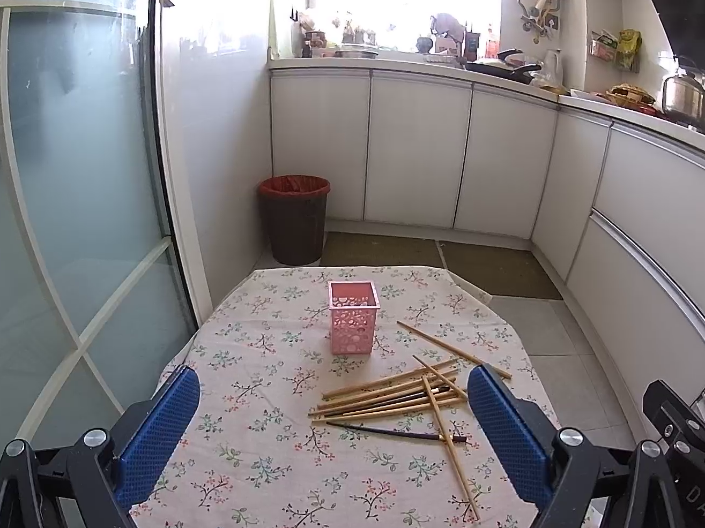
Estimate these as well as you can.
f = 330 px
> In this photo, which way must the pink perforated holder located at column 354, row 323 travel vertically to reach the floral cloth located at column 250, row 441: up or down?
Down
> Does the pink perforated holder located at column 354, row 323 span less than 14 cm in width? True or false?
True
